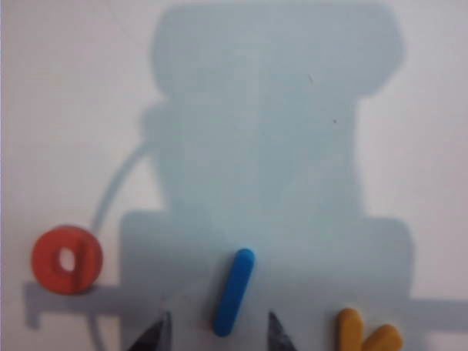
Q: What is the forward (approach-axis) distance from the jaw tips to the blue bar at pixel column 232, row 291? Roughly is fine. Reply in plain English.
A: Moving straight along its axis, the tool tip reaches the level of the blue bar at pixel column 232, row 291 after 2 cm.
